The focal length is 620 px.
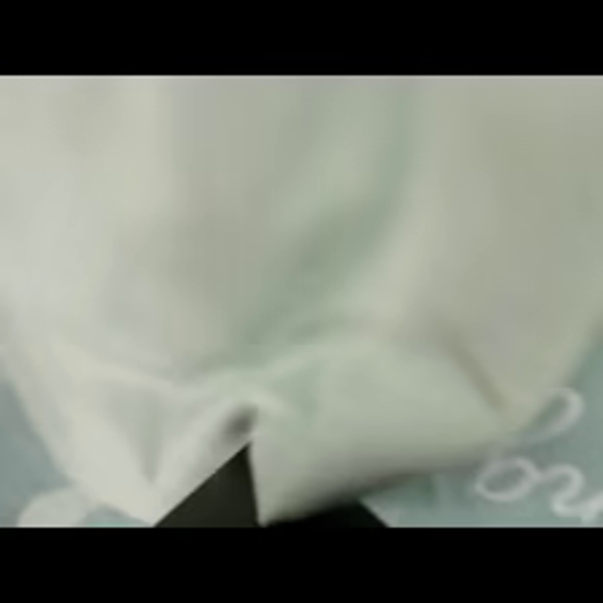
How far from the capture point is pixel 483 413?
0.176m

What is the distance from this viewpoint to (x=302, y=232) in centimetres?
18.2

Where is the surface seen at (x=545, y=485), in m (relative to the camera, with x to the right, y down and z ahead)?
(0.080, 0.042, 0.175)

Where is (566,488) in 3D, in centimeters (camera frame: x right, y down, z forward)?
(8.4, 4.2, 17.2)

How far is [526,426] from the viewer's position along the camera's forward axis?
17.2 centimetres

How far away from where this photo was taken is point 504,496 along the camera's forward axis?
18.3cm

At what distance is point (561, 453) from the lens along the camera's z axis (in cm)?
16.9

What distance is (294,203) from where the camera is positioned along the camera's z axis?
180 mm

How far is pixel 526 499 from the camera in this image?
0.590 feet

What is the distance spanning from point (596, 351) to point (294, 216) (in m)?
0.088

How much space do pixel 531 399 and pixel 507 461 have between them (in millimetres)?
21

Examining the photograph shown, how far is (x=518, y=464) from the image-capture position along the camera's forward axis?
0.581 ft

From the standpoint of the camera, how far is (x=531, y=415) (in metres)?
0.170

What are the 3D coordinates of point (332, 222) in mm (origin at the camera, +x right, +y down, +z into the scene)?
(20, -33, 178)
